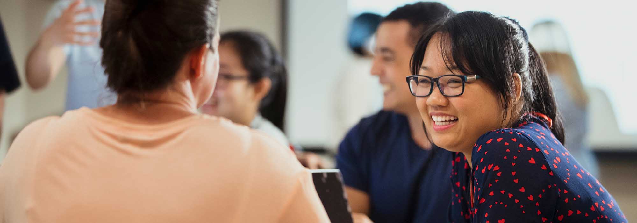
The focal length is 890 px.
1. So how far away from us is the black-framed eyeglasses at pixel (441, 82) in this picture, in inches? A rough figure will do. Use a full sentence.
The distance from the camera to the black-framed eyeglasses at pixel (441, 82) is 63in.
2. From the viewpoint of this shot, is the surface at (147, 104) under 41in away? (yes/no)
No.
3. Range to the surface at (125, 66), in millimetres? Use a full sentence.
Seen from the camera, the surface at (125, 66) lies at a depth of 1423mm.
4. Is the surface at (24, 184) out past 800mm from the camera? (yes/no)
Yes.
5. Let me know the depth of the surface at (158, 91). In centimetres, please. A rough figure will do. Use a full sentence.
The estimated depth of the surface at (158, 91) from the camera is 146cm.
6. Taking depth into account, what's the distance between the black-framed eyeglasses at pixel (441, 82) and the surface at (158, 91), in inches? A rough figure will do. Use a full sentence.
The black-framed eyeglasses at pixel (441, 82) and the surface at (158, 91) sit about 20in from each other.
